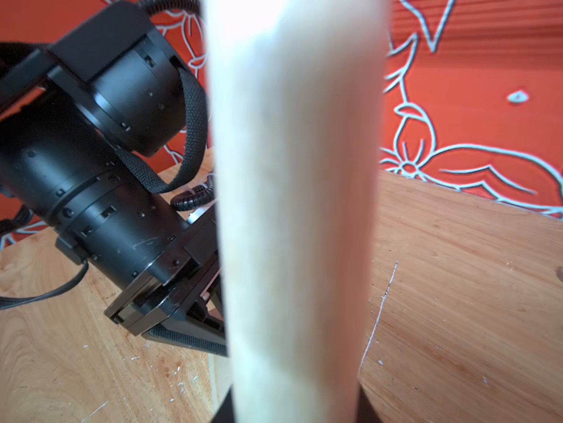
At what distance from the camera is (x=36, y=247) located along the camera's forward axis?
428 millimetres

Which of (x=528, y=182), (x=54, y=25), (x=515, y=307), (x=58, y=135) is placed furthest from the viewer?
(x=54, y=25)

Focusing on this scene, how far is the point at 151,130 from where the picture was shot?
16.0 centimetres

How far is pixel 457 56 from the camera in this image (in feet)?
1.057

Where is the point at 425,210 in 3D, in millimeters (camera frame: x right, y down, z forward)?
(225, -2, 356)

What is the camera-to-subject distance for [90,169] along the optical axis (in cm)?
14.8

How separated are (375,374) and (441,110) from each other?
0.373 m

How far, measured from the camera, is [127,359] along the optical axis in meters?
0.258

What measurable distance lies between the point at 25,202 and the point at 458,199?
0.485 meters

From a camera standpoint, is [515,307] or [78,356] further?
[78,356]

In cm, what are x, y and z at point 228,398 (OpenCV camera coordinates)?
(-1.4, 4.8, 6.7)

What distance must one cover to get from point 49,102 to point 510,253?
452 mm

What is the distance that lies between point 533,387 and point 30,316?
1.775ft

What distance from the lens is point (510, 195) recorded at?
1.164 feet

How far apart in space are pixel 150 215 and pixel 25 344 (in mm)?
285

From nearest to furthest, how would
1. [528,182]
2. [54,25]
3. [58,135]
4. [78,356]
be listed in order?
[58,135]
[78,356]
[528,182]
[54,25]

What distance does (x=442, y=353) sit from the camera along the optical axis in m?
0.214

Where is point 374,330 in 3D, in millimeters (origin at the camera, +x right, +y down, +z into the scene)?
(96, 113, 238)

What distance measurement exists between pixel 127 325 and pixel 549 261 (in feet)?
1.429

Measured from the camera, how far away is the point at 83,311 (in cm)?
31.4

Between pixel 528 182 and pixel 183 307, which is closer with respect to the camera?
pixel 183 307

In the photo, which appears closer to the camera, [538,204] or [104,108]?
[104,108]

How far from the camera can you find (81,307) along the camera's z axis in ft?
1.043
